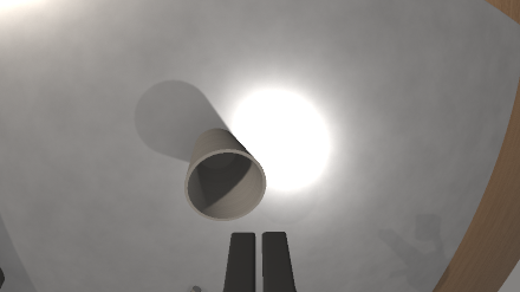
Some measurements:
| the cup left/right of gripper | Left. |
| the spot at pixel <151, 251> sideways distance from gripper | Left: 14.7 cm. |
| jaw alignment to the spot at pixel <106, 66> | Left: 15.7 cm, then up: 7.7 cm. |
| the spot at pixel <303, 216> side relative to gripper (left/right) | Right. |
